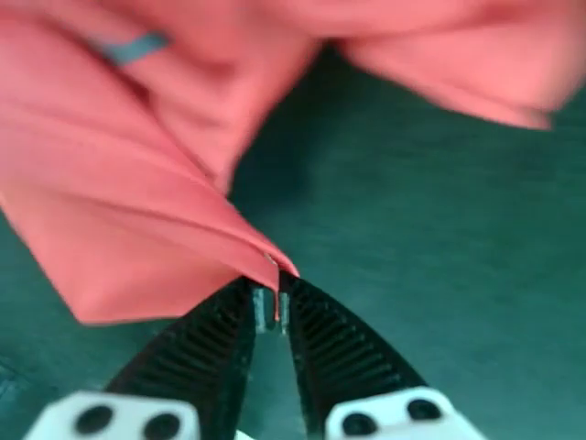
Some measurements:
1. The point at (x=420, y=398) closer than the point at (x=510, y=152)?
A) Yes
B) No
A)
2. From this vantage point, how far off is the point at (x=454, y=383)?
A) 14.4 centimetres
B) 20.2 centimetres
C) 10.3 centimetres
B)
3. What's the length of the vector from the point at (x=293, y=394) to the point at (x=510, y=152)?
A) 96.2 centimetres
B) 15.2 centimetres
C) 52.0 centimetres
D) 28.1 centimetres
B)
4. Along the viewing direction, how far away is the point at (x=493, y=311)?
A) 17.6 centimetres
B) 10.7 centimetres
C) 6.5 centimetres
A)
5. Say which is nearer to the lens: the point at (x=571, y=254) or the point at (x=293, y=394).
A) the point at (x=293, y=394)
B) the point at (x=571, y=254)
B)
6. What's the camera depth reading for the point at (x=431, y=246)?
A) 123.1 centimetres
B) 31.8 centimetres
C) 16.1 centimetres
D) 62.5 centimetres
C)
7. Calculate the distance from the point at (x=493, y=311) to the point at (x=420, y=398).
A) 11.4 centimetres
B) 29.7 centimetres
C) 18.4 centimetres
A)
